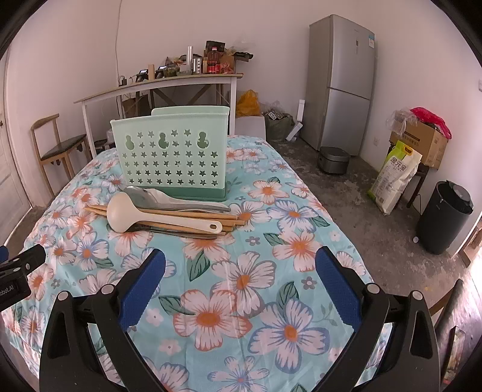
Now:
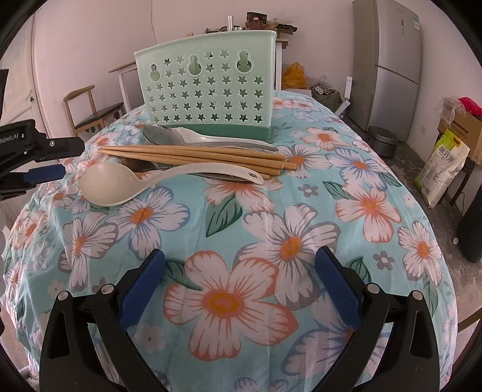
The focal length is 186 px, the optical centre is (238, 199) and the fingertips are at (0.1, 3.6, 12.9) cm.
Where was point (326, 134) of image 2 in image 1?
[269, 186]
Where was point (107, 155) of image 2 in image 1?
[94, 213]
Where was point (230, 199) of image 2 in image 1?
[200, 254]
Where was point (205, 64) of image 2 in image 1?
[172, 141]
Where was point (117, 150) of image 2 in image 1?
[103, 210]
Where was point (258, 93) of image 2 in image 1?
[214, 163]
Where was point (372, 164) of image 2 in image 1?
[304, 212]
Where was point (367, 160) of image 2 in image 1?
[301, 208]
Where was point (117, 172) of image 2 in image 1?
[109, 233]
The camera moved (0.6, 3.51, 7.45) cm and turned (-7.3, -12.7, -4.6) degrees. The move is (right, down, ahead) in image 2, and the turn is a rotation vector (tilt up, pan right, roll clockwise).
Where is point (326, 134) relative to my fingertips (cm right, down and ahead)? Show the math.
Match in image 1: (269, 186)
Lens distortion: too large to triangulate
Depth ≈ 23.0 cm
Right of the camera ≈ 12.3 cm
Down from the camera ≈ -9.2 cm
From the fingertips = (right, down, depth) - fingertips = (12.3, -9.2, 23.0) - (0.1, 3.6, 12.9) = (12.2, -12.8, 10.1) cm
Between the fingers? no
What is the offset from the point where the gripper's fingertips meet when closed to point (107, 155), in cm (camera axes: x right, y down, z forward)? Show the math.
Match in image 1: (94, 213)
Lens distortion: too large to triangulate
Depth ≈ 21.1 cm
Right of the camera ≈ -18.7 cm
Down from the camera ≈ -6.3 cm
From the fingertips = (right, down, depth) - fingertips = (-18.7, -6.3, 21.1) - (0.1, 3.6, 12.9) = (-18.8, -9.9, 8.2) cm
Between the fingers? no
